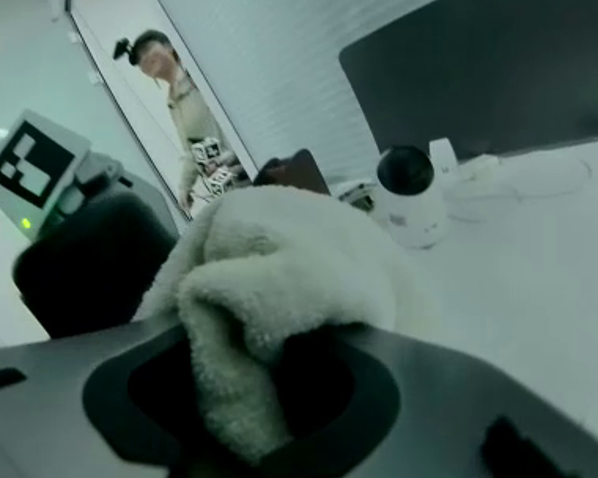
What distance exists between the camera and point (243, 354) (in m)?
0.08

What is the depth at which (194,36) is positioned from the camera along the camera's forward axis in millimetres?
454

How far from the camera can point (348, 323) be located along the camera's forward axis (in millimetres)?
81

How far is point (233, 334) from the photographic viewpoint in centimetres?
7.9

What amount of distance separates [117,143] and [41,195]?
4.931 feet

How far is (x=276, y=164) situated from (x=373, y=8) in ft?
1.17

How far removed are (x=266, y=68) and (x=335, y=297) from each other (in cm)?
55.4

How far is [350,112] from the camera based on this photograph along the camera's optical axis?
0.44m

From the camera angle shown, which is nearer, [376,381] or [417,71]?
[376,381]

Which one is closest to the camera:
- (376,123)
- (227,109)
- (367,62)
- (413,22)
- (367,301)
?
(367,301)

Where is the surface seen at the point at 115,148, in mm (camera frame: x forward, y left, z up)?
(1126, 1140, 538)

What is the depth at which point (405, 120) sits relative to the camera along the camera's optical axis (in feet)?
1.17

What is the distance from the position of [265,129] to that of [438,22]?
17.82 inches

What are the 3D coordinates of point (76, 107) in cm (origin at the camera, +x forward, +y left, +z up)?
(87.9, 132.0, 75.1)

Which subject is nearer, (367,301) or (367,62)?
(367,301)

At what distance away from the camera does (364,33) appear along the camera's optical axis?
32.2 cm

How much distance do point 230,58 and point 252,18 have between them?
0.415 ft

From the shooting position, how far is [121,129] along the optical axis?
1.15 metres

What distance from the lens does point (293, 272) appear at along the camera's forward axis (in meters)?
0.08

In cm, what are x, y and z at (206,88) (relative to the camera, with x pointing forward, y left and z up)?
(55.6, 25.3, 43.1)

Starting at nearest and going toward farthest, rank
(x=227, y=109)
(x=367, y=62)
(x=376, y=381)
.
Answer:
(x=376, y=381) < (x=367, y=62) < (x=227, y=109)

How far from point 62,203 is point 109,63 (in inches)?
71.44

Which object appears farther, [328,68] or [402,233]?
[328,68]
